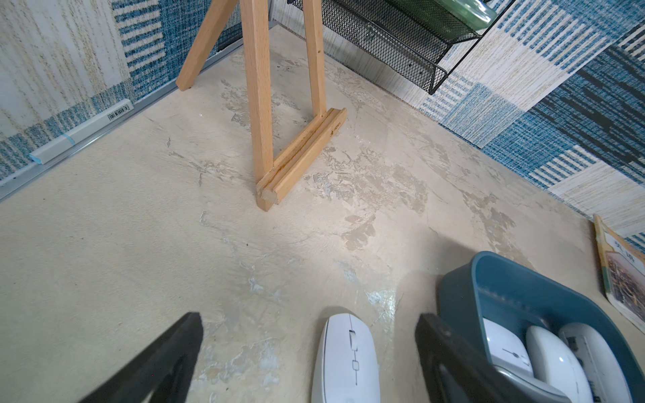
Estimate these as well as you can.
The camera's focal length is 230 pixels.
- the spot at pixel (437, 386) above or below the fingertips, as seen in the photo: below
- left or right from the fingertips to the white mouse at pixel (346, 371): right
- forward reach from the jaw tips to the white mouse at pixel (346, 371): 0.045 metres
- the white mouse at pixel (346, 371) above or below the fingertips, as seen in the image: below
